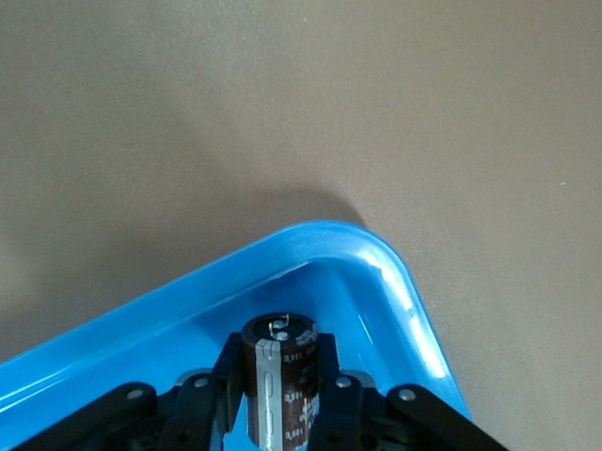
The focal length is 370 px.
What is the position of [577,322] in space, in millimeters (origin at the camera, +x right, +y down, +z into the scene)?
(135, 46, 178)

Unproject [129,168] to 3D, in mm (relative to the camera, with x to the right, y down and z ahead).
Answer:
(-72, -25, 150)

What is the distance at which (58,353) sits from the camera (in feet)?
0.436

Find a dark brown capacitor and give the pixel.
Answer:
[279, 377]

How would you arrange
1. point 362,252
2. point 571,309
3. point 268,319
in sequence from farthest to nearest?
point 571,309 → point 268,319 → point 362,252

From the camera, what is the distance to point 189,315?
0.133m

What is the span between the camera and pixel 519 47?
15.0 cm

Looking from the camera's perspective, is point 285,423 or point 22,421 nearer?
point 285,423

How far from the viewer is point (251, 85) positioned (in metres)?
0.147

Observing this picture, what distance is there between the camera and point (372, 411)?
11.0cm

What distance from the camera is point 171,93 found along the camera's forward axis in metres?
0.145

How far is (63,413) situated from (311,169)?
0.161m

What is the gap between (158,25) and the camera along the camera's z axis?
140 mm

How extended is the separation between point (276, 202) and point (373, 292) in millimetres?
55

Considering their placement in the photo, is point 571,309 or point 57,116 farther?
point 571,309

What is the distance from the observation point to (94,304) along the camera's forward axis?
0.530 feet

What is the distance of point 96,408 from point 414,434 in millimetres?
90

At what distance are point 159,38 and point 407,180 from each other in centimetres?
11.6
